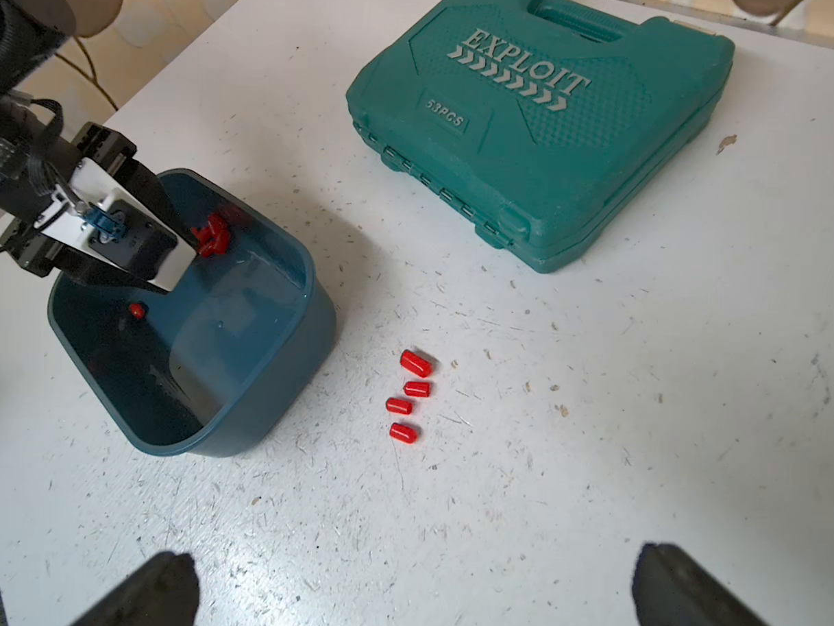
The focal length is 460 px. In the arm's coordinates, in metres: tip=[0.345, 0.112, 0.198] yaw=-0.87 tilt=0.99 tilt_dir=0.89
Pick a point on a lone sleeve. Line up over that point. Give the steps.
Lone sleeve: pixel (138, 312)
Where the gripper would land: (501, 587)
Gap right in the picture ~ -0.314 m
Gap up in the picture ~ 0.205 m
Picture right, in the arm's axes = (cos(yaw), sin(yaw)) = (cos(-0.87), sin(-0.87)) = (0.645, -0.764)
Picture up, in the arm's axes = (-sin(yaw), cos(yaw)) = (0.764, 0.645)
Move = gap right * picture right + gap up * picture up = -0.314 * (0.645, -0.764) + 0.205 * (0.764, 0.645) = (-0.046, 0.372) m
Target = tip + move = (0.345, 0.112) + (-0.046, 0.372) = (0.299, 0.484) m
Length of the move = sqrt((-0.046)**2 + 0.372**2) = 0.375 m
Lined up already (within 0.02 m)? 0.375 >= 0.02, so no
